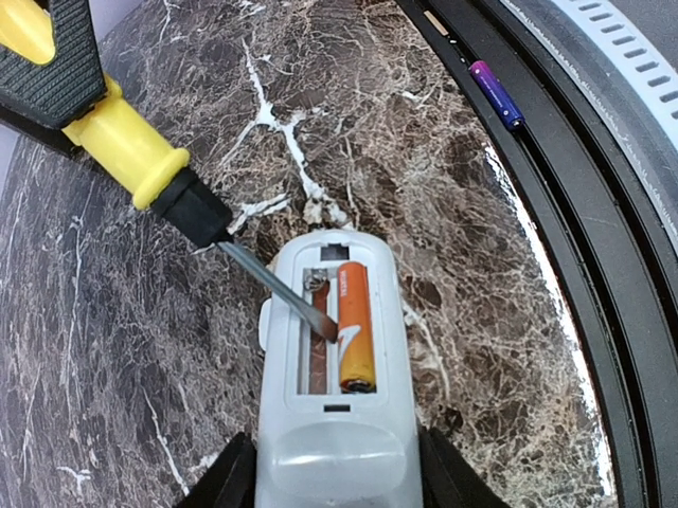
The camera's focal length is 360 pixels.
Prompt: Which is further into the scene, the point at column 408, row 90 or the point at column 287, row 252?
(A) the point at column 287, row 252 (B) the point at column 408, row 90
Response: B

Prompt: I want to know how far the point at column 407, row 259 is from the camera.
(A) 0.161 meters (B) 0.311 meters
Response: A

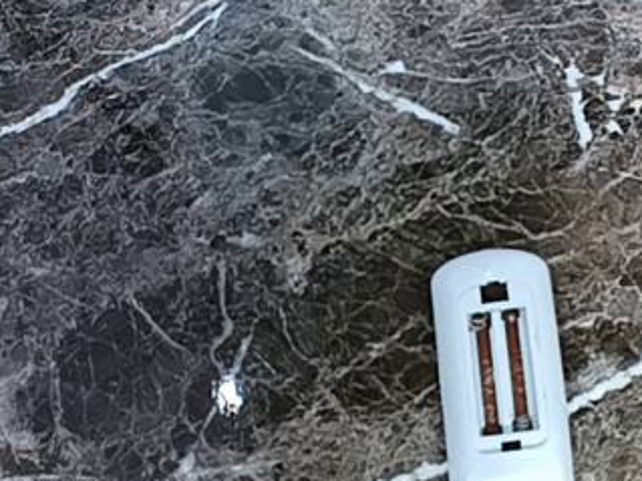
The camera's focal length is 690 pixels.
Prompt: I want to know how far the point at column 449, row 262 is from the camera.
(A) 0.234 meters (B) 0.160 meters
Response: A

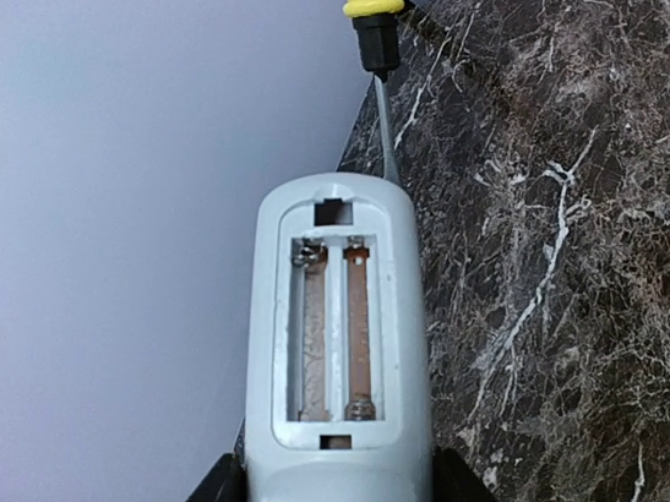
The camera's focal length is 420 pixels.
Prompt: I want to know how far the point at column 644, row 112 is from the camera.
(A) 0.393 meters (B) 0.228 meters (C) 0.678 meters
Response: B

